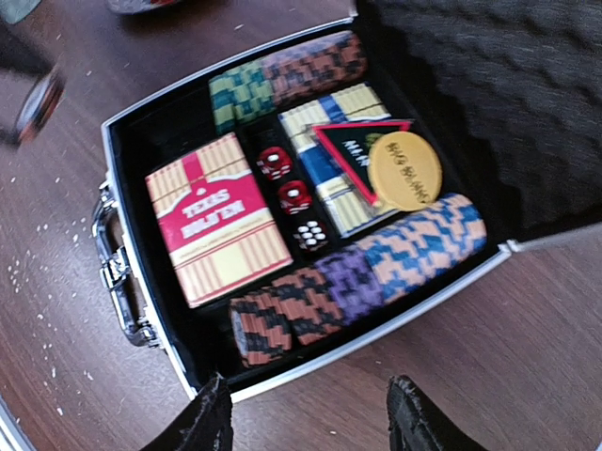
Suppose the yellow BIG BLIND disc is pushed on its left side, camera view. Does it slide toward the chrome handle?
no

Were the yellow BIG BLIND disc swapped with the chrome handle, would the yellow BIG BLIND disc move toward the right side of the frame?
no

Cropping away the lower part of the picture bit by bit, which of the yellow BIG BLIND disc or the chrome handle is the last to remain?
the yellow BIG BLIND disc

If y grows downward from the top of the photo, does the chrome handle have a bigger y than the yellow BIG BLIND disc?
yes

